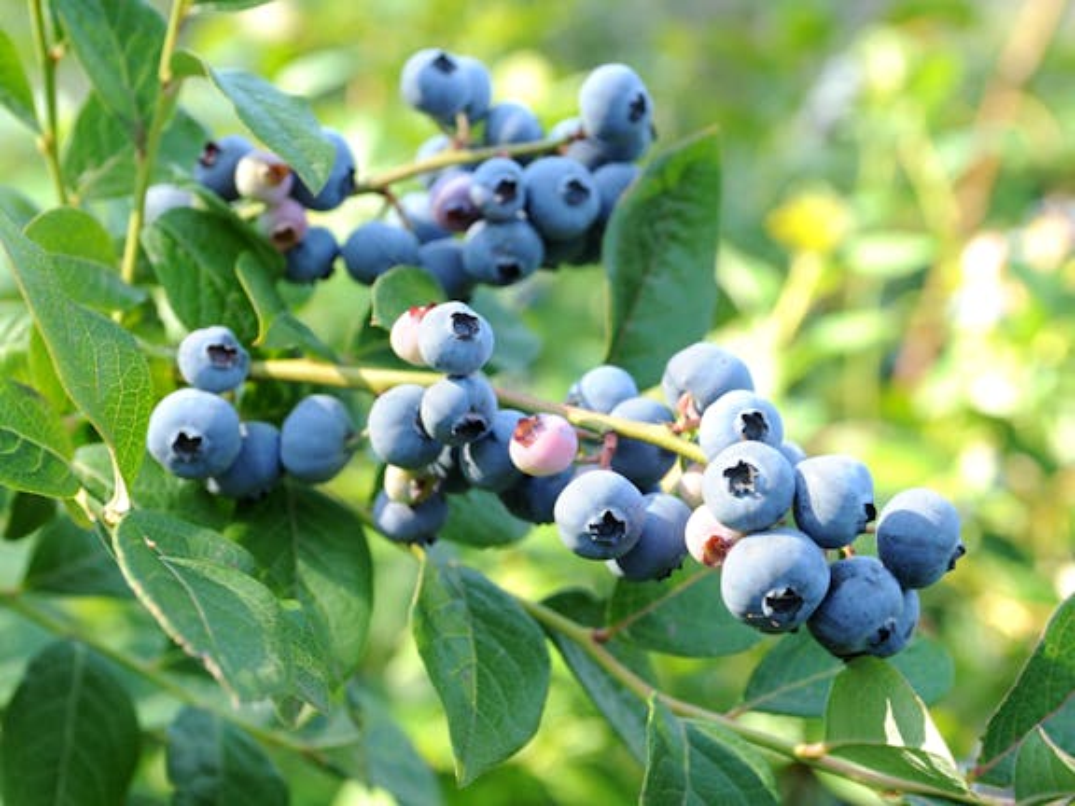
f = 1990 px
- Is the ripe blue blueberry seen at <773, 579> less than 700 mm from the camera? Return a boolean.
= True
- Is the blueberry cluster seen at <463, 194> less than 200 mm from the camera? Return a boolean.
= False
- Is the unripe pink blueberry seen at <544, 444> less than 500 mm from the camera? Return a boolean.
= True
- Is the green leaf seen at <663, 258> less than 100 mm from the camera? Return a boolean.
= False
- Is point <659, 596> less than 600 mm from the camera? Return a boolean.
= True
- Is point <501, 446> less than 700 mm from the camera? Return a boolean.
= True
